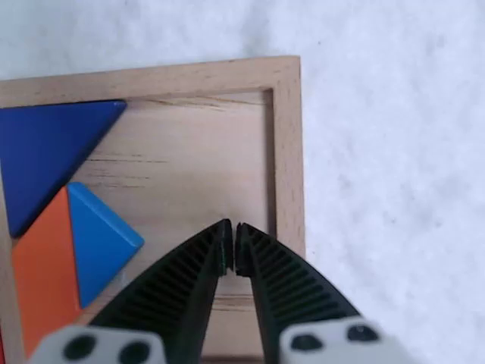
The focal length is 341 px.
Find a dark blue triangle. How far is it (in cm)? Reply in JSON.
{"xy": [53, 152], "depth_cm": 13.1}
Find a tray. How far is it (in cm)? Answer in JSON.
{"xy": [288, 152], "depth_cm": 12.7}
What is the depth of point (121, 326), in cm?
8.1
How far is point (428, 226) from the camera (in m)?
0.13
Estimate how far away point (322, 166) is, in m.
0.13
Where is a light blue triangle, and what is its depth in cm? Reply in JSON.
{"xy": [99, 242], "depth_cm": 13.3}
